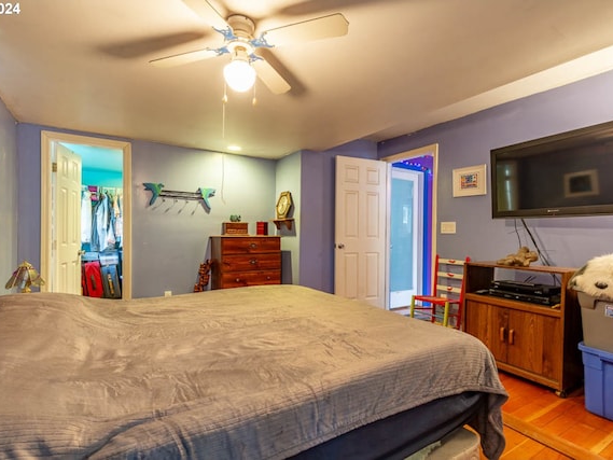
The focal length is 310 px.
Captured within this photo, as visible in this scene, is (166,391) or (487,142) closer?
(166,391)

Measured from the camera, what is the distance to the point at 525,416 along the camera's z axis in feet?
6.12

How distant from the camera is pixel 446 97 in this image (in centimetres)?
234

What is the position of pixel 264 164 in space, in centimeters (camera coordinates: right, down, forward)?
(-57, -90, 429)

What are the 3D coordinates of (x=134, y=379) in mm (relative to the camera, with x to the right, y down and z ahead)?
(-486, 424, 897)

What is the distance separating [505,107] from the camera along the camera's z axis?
2.92m

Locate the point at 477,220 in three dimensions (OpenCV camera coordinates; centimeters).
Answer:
(177, -10, 315)

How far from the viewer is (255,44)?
1.57 metres

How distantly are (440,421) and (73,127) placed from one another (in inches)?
150

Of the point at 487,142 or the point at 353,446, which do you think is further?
the point at 487,142

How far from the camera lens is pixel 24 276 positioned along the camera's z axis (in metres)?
2.23

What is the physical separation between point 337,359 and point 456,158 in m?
3.05

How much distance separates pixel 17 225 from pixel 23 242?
0.17 meters

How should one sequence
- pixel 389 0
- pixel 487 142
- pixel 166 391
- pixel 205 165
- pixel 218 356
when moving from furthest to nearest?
pixel 205 165 → pixel 487 142 → pixel 389 0 → pixel 218 356 → pixel 166 391

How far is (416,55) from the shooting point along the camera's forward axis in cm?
180

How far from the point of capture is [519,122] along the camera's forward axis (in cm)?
282

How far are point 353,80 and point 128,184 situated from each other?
2691mm

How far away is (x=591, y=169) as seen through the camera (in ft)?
7.03

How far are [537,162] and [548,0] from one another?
143 cm

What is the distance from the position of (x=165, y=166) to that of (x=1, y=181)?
4.69 ft

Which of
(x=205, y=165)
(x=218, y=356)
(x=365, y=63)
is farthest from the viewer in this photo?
(x=205, y=165)

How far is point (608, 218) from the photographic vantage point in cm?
226

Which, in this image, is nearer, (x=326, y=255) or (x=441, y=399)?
(x=441, y=399)
